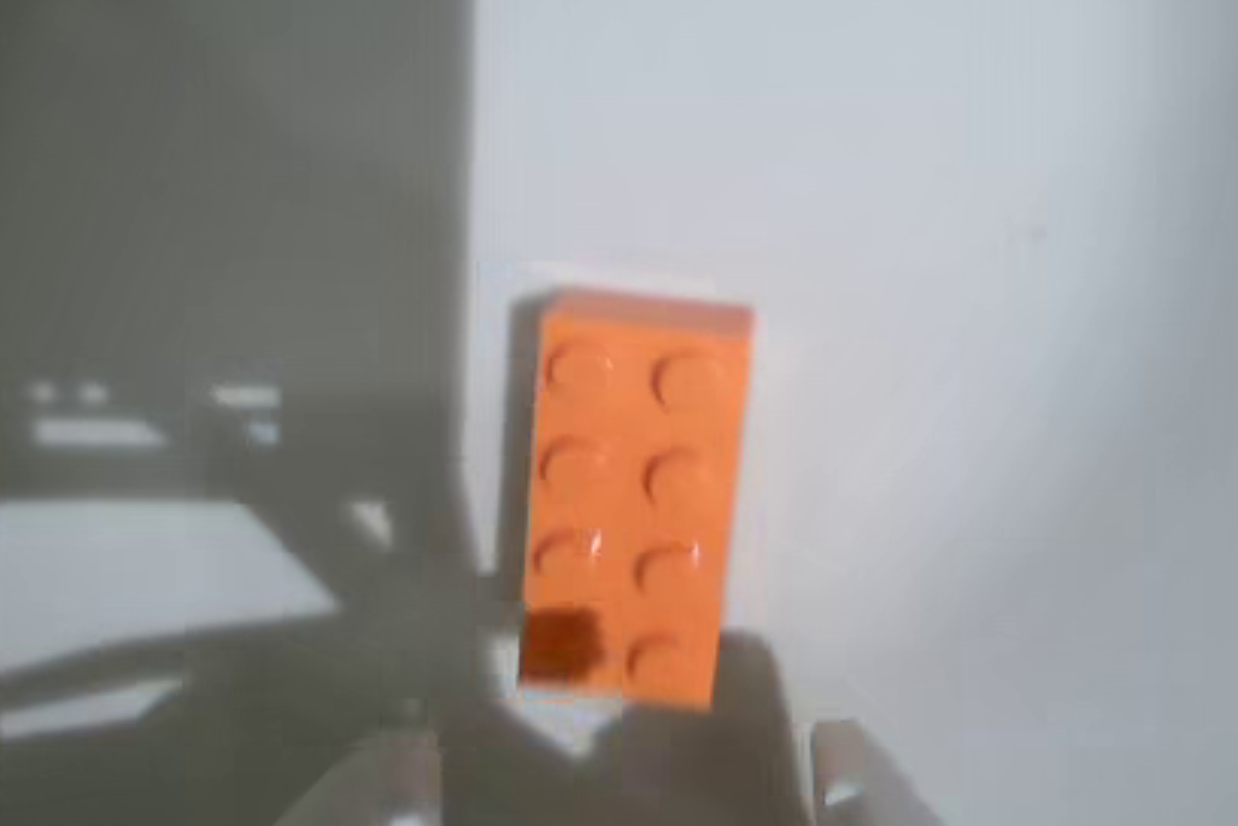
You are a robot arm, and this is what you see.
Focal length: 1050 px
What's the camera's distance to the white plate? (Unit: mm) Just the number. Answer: 102
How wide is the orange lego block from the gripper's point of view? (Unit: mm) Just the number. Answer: 20
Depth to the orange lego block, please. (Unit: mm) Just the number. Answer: 102
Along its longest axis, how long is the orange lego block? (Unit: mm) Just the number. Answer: 39
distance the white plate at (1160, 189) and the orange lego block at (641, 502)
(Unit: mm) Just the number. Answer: 58
